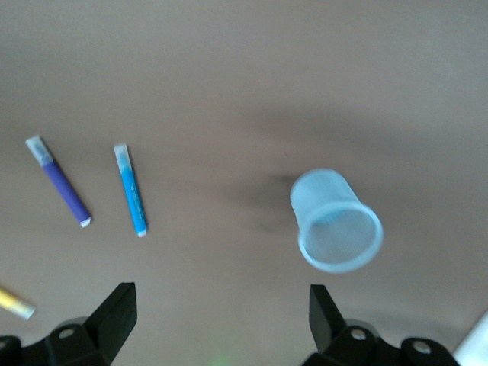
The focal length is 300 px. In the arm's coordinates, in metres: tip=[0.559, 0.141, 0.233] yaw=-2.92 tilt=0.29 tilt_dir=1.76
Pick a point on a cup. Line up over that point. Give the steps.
Cup: at (339, 229)
Going straight down, the gripper lands at: (236, 156)
Offset right in the picture ≈ 0.135 m
Offset up in the picture ≈ -0.093 m
Picture right, in the arm's axes = (cos(yaw), sin(yaw)) = (cos(-2.92), sin(-2.92)) = (-0.976, -0.220)
Picture up, in the arm's axes = (-sin(yaw), cos(yaw)) = (0.220, -0.976)
Move = offset right * picture right + offset up * picture up = 0.135 * (-0.976, -0.220) + (-0.093) * (0.220, -0.976) = (-0.152, 0.061) m
Target = tip + move = (0.559, 0.141) + (-0.152, 0.061) = (0.407, 0.202) m
Distance to move = sqrt((-0.152)^2 + 0.061^2) = 0.164 m
Lined up before moving (within 0.02 m)? 0.164 >= 0.02, so no
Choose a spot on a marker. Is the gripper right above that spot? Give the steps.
Marker: at (34, 142)
Going straight down, the gripper lands at: (236, 156)
Offset right in the picture ≈ -0.254 m
Offset up in the picture ≈ 0.024 m
Picture right, in the arm's axes = (cos(yaw), sin(yaw)) = (cos(-2.92), sin(-2.92)) = (-0.976, -0.220)
Picture up, in the arm's axes = (-sin(yaw), cos(yaw)) = (0.220, -0.976)
Move = offset right * picture right + offset up * picture up = -0.254 * (-0.976, -0.220) + 0.024 * (0.220, -0.976) = (0.253, 0.032) m
Target = tip + move = (0.559, 0.141) + (0.253, 0.032) = (0.812, 0.173) m
Distance to move = sqrt(0.253^2 + 0.032^2) = 0.255 m
Lined up (within 0.02 m)? 0.255 >= 0.02, so no
